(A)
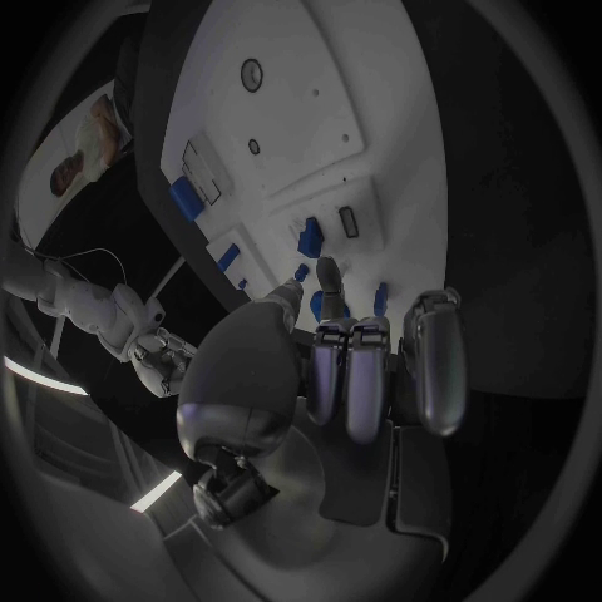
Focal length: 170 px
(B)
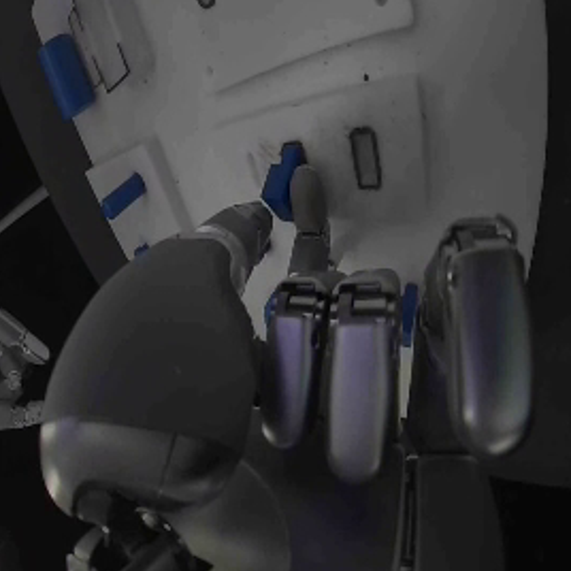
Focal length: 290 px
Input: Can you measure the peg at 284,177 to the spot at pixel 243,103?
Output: 46 mm
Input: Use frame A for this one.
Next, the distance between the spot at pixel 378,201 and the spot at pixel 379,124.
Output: 44 mm
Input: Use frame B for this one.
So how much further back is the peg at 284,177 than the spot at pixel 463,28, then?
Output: 51 mm
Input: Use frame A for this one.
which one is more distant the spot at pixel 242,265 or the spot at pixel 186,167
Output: The spot at pixel 242,265
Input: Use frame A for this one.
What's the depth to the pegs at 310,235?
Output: 143 mm
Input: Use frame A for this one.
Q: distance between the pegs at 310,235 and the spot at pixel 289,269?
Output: 91 mm
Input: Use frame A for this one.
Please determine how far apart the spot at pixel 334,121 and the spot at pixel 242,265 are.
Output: 227 mm
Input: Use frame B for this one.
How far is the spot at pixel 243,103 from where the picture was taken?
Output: 141 mm
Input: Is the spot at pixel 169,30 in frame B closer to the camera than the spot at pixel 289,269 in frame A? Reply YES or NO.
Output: YES
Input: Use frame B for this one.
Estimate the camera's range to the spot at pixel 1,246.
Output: 873 mm
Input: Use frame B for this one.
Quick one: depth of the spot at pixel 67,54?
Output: 165 mm
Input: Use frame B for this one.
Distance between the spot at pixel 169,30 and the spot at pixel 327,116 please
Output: 106 mm
